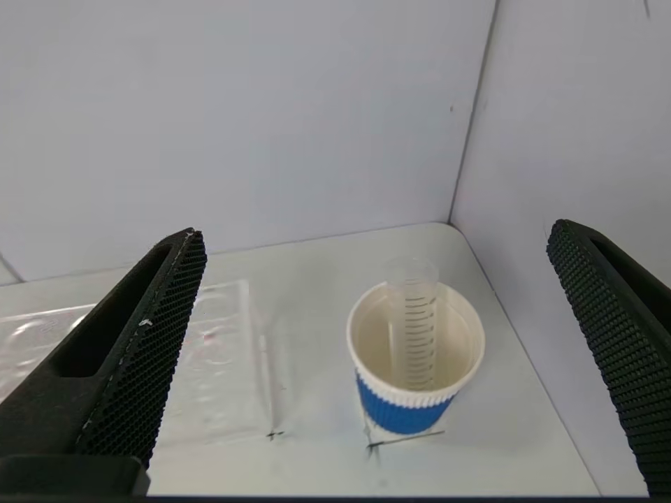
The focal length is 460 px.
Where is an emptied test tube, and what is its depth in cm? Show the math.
Location: (408, 336)
Edge pixels: (389, 323), (435, 323)
Apparent size = 435 - 389 = 46 px
Actual size ~ 2.7 cm
Distance from the camera = focal length * actual size / apparent size = 460 * 2.7 / 46 = 27.0 cm
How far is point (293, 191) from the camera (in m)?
0.389
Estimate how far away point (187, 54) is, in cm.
29.1
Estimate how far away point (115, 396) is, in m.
0.076
